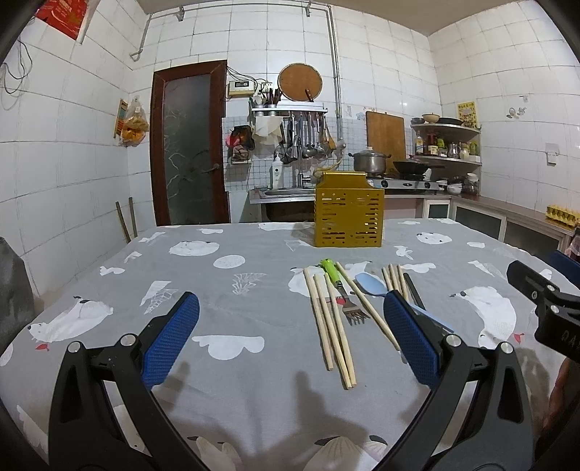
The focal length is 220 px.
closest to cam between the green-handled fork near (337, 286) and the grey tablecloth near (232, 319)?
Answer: grey tablecloth
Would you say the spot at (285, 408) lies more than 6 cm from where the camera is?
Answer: yes
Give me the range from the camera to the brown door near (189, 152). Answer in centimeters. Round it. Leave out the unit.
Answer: 158
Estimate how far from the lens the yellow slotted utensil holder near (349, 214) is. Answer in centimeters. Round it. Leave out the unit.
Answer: 46
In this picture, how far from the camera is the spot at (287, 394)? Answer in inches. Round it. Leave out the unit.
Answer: 6
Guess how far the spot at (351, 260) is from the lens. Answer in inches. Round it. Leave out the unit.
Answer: 16
